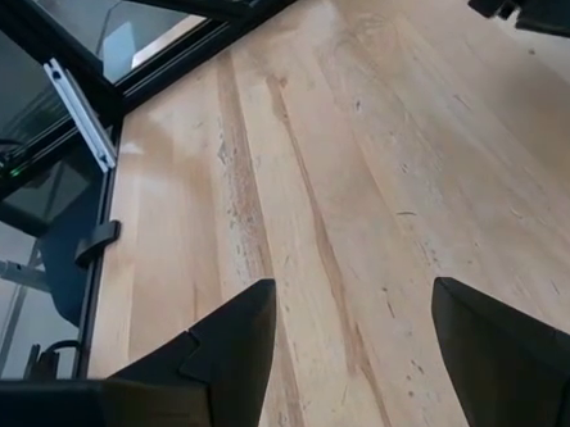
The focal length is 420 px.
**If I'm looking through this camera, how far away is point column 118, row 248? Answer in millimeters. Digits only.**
430

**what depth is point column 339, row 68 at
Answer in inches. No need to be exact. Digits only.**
16

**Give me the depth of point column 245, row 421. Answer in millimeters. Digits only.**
77

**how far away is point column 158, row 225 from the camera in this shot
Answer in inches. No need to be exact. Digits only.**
16

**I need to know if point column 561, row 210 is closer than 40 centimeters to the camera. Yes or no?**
yes

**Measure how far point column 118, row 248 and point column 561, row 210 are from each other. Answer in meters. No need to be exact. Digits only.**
0.39

